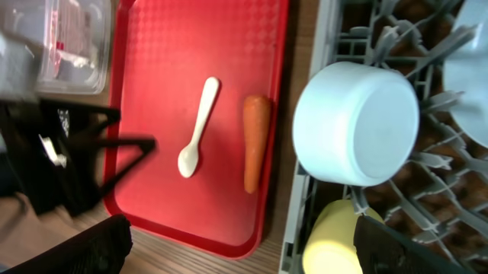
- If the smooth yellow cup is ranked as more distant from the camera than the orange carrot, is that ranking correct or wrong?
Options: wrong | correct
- wrong
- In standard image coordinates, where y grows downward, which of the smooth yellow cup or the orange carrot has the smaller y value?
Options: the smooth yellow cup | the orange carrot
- the orange carrot
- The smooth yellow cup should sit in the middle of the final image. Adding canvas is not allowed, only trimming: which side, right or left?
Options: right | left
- left
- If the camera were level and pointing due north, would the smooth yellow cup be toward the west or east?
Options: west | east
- east
